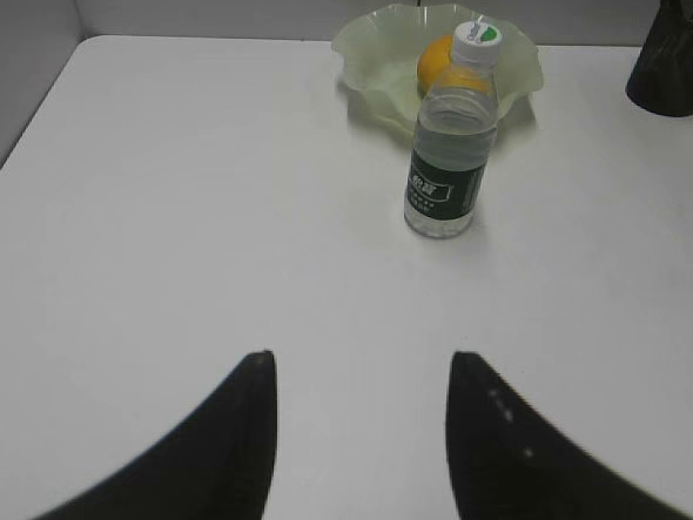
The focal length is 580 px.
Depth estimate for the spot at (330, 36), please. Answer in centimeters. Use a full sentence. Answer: The camera is separated from the spot at (330, 36) by 69.5 cm.
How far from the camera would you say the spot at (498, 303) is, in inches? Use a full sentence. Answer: The estimated depth of the spot at (498, 303) from the camera is 17.2 in.
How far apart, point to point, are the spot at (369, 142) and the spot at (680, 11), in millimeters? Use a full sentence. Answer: The distance from the spot at (369, 142) to the spot at (680, 11) is 323 mm.
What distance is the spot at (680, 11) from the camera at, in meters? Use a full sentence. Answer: The distance between the lens and the spot at (680, 11) is 0.551 m.
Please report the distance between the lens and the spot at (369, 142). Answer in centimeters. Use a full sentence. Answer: The distance between the lens and the spot at (369, 142) is 56.2 cm.
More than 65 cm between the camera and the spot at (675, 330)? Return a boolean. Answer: False
